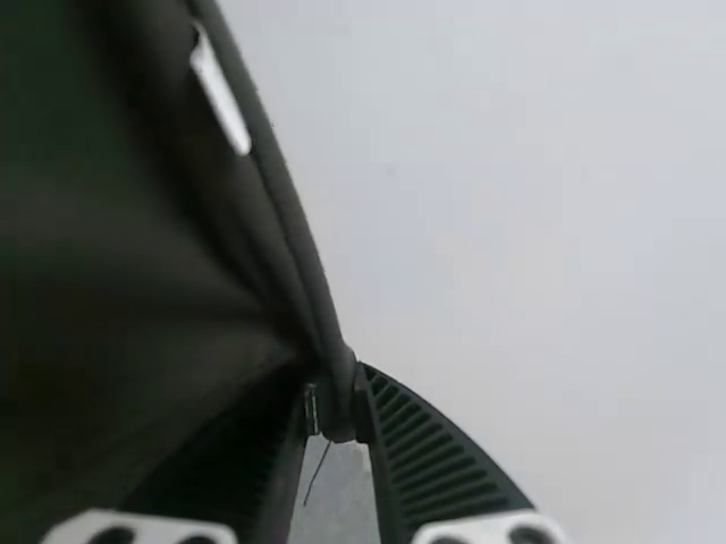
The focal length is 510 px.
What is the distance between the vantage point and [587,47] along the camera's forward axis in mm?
291

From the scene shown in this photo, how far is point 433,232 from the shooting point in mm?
346

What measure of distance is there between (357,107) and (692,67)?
7.59 inches

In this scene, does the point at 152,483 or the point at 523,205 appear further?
the point at 523,205

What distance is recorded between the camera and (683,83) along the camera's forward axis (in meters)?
0.291

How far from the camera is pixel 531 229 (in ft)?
1.093

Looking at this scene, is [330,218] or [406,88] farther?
[330,218]

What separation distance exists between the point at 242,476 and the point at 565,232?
286mm

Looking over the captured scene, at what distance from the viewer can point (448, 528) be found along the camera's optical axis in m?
0.077

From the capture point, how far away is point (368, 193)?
34.3 centimetres

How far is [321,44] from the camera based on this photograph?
306mm

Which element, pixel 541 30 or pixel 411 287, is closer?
pixel 541 30

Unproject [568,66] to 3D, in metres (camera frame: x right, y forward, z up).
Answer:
(0.111, 0.295, 0.119)

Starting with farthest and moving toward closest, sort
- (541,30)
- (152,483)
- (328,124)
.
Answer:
1. (328,124)
2. (541,30)
3. (152,483)

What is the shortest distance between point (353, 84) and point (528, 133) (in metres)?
0.111

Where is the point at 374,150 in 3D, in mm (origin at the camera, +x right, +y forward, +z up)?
(0, 331, 79)

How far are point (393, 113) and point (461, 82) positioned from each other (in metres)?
0.045

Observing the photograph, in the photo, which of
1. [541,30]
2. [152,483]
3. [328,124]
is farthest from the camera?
[328,124]

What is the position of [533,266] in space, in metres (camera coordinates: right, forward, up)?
(0.104, 0.335, 0.004)

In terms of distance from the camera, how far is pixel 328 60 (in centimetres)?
30.9

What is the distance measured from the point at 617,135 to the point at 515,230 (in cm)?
8.1

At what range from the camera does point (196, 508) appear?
0.256 ft

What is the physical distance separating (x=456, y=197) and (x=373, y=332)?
111mm
